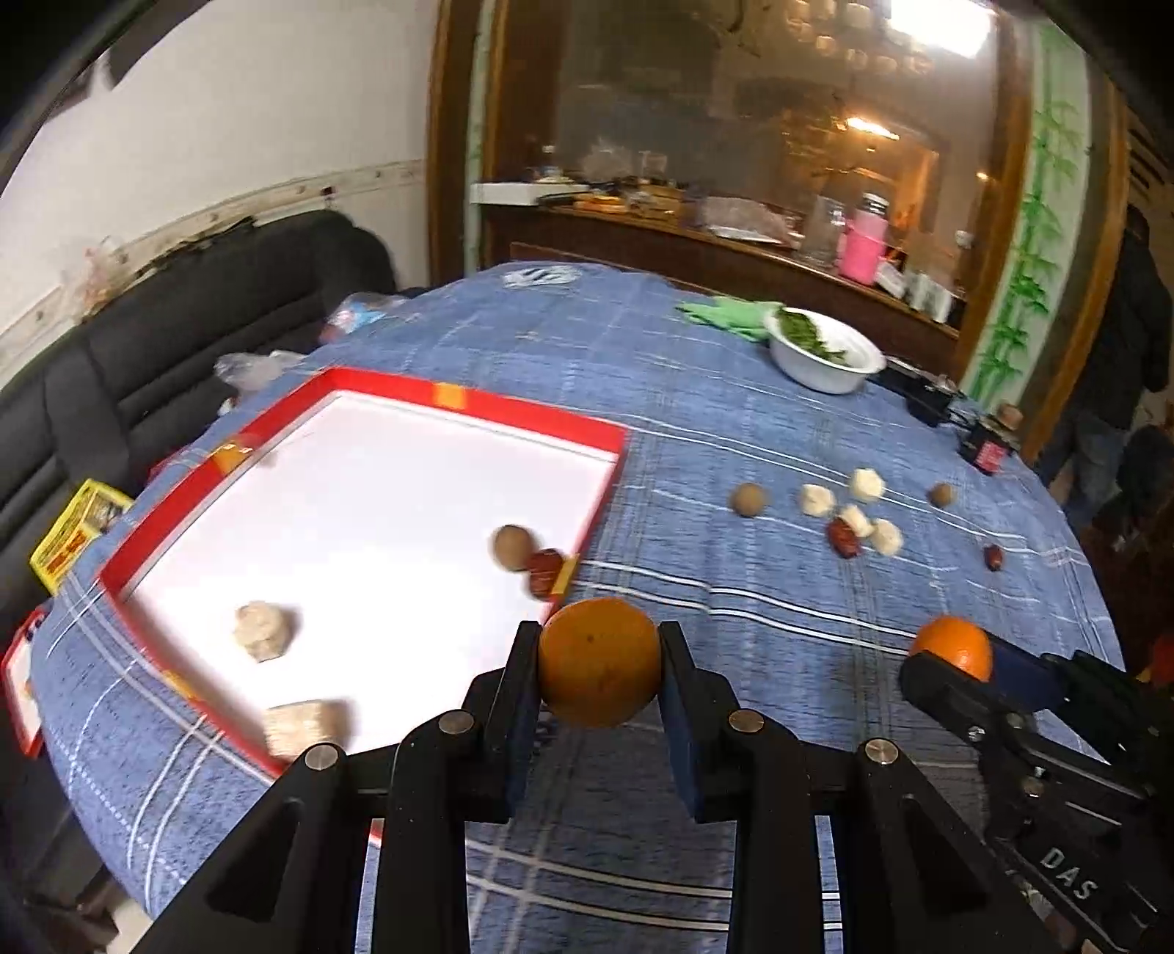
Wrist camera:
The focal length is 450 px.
Find the distance between the red-rimmed tray at (x=373, y=492) and the orange at (x=596, y=647).
1: 33.3 centimeters
2: 21.3 centimeters
3: 52.0 centimeters
2: 21.3 centimeters
how wide the orange at (x=596, y=647) is?
1: 3.0 centimeters
2: 10.5 centimeters
3: 5.6 centimeters
4: 1.6 centimeters
1: 3.0 centimeters
What's the camera's distance to the red-rimmed tray at (x=373, y=492)?
1: 163.0 centimeters
2: 88.4 centimeters
3: 47.9 centimeters
4: 26.0 centimeters
4: 26.0 centimeters
Depth of the orange at (x=596, y=647) from the viewer?
1: 4.2 centimeters
2: 6.6 centimeters
3: 10.4 centimeters
4: 2.7 centimeters
3: 10.4 centimeters
